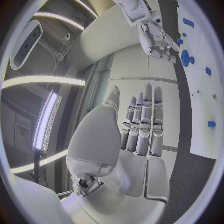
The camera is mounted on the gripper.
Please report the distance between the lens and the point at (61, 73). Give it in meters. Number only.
1.555
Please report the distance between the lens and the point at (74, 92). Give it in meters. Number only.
1.908
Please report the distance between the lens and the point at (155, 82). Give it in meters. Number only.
0.925
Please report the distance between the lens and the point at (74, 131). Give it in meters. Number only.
1.661
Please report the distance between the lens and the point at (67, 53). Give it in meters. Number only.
1.300
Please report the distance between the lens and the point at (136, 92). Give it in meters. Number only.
1.051
